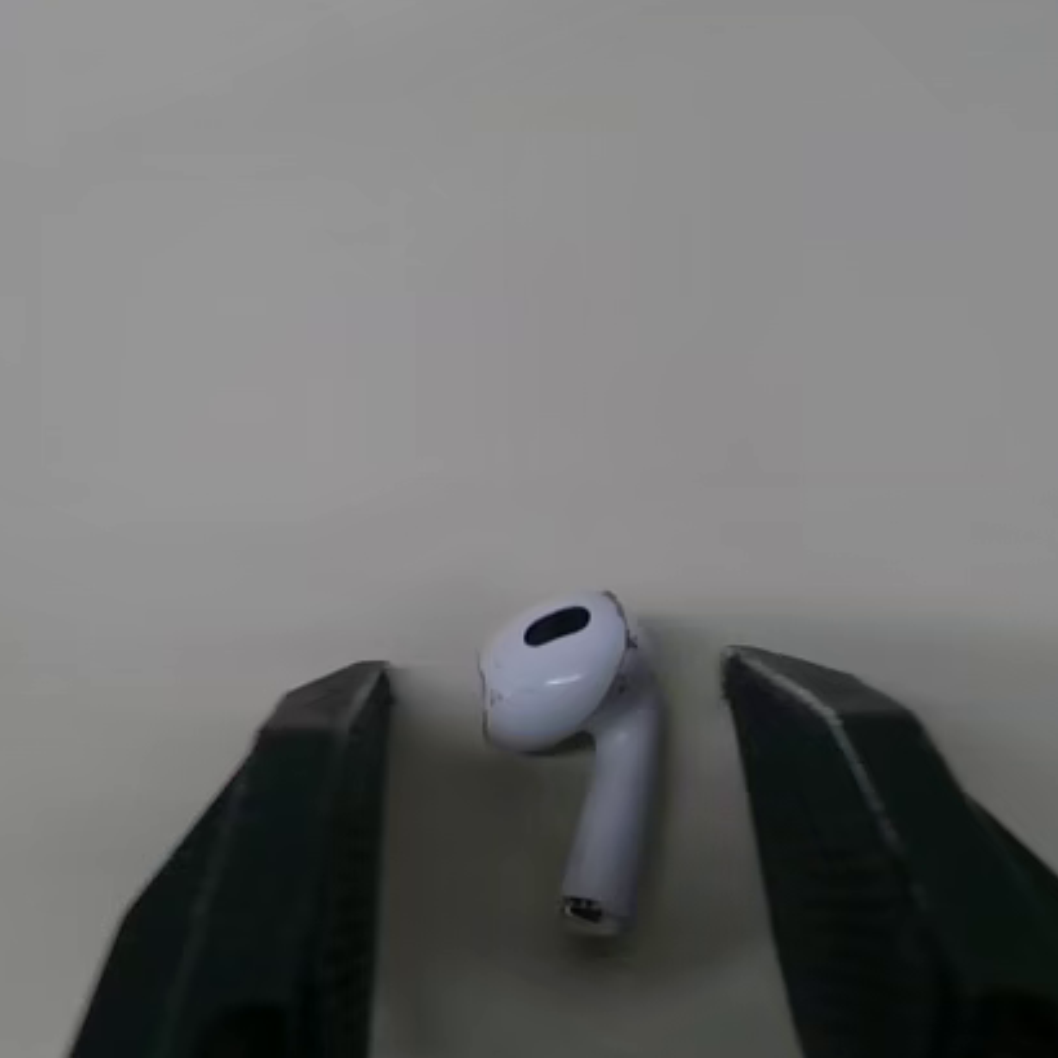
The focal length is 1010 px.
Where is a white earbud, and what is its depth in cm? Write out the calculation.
Position in the image: (566, 669)
Opposite edges: (540, 607), (631, 911)
Apparent size = sqrt((631 - 540)^2 + (911 - 607)^2) = 317 px
Actual size: about 2.9 cm
Depth = focal length * actual size / apparent size = 1010 * 2.9 / 317 = 9.2 cm
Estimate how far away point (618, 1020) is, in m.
0.088
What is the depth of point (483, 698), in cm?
9.7
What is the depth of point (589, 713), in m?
0.095
